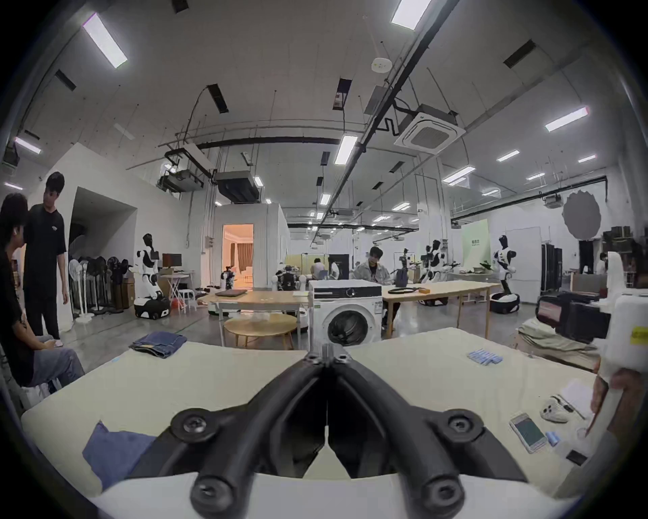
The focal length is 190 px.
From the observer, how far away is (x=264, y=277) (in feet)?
20.607

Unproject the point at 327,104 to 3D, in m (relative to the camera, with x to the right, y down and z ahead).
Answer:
(0.088, -4.295, 4.191)

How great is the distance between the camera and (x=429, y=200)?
6331mm

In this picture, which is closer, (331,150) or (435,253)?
(435,253)

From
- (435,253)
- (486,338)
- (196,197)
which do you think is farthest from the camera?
(196,197)

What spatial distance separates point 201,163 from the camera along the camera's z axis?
360.0cm

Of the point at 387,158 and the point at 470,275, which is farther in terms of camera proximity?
the point at 387,158

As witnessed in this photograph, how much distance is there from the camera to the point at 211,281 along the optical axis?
5.807 m

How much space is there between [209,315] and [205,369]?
3.271m

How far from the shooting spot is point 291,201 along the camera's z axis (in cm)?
924.6

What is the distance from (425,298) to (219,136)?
23.533ft

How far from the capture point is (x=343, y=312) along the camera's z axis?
1.542 m

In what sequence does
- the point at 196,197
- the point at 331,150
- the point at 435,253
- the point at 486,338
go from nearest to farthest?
the point at 486,338 < the point at 435,253 < the point at 196,197 < the point at 331,150

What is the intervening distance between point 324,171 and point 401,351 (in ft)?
28.310

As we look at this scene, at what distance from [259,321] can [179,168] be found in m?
5.514

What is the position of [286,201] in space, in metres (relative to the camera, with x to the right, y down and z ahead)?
(-1.913, -2.907, 9.210)

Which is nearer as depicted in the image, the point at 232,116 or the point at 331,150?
the point at 232,116

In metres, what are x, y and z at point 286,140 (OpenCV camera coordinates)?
(-0.855, -2.725, 3.776)

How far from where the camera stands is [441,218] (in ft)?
20.631

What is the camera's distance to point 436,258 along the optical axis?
4.049 metres

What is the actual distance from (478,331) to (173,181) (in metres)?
7.732

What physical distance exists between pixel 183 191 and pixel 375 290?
6486 millimetres

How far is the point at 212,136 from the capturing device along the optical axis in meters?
4.853
